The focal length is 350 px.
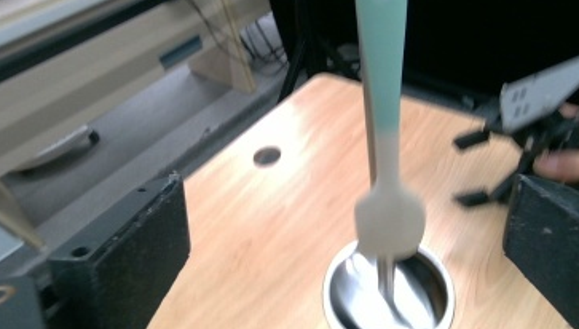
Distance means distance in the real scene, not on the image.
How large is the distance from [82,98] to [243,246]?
1137 millimetres

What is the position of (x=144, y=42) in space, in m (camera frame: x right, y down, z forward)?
(-0.565, -0.477, 1.378)

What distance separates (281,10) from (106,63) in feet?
2.460

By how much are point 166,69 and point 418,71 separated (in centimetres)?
109.2

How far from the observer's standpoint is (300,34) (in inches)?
55.04

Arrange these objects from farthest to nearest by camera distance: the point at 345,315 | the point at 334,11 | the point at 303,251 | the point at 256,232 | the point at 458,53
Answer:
the point at 334,11
the point at 458,53
the point at 256,232
the point at 303,251
the point at 345,315

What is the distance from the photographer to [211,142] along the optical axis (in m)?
1.622

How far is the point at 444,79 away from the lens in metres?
1.445

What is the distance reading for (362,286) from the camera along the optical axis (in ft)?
1.303

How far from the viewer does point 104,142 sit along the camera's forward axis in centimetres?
180.2

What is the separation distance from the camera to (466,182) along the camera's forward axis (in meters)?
0.470

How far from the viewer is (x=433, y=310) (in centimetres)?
36.2

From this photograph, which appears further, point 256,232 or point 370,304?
point 256,232

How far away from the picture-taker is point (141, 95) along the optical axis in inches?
81.94

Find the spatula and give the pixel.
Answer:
[388,213]

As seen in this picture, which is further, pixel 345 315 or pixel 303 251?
pixel 303 251

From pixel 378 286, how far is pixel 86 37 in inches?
37.64

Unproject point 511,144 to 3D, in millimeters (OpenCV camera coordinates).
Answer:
(331, -30, 496)
